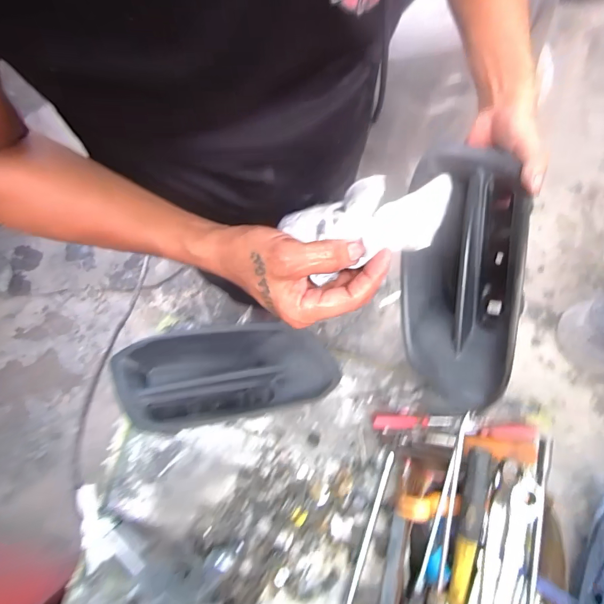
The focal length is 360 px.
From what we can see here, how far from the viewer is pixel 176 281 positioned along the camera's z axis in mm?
1337

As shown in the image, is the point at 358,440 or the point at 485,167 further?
the point at 358,440

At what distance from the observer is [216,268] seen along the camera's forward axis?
28.7cm

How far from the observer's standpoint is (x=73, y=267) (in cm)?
133.9

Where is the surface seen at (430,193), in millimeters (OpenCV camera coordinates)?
(111, -94, 310)

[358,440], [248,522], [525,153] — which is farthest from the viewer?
[358,440]

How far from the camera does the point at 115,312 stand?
1.279 metres

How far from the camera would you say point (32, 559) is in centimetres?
101.3

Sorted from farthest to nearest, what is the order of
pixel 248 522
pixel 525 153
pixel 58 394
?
pixel 58 394, pixel 248 522, pixel 525 153

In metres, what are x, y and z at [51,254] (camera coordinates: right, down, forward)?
(-0.914, -0.174, 1.310)

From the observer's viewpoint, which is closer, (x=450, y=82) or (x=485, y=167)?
(x=485, y=167)

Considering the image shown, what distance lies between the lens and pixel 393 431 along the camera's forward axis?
1.753 feet

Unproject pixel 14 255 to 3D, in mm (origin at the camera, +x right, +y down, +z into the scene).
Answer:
(-1043, -168, 1304)

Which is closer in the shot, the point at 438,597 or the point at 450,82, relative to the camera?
the point at 438,597

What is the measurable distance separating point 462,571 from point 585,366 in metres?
1.253

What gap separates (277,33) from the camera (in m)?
0.222

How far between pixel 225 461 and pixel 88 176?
0.405m

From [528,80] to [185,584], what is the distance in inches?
26.53

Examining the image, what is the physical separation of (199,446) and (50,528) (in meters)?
0.979

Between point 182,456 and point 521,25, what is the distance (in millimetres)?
650

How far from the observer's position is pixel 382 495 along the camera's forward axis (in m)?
0.508

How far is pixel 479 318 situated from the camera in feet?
1.417

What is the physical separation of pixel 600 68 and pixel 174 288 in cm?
213.2
